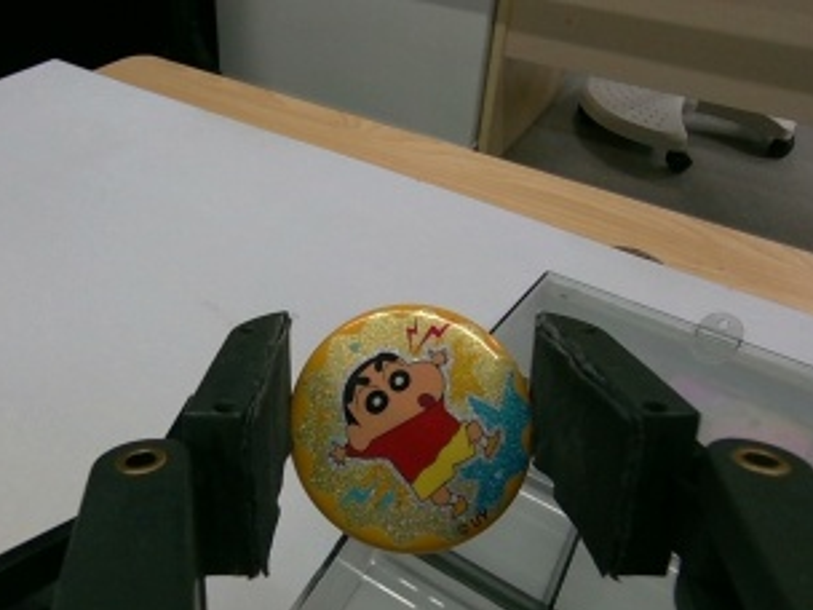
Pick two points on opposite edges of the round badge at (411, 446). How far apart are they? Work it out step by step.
Real size ≈ 3.8 cm
Opposite edges: (411, 306), (411, 549)
Size in pixels = 549 - 306 = 243 px
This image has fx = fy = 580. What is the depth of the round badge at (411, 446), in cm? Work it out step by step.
Depth = focal length × real size / size in pixels = 580 × 3.8 / 243 = 9.1 cm
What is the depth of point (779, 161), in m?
1.64
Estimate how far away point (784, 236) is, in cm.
138.1
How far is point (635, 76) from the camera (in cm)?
125.1
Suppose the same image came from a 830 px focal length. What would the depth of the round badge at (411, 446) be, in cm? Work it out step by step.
Depth = focal length × real size / size in pixels = 830 × 3.8 / 243 = 13.0 cm
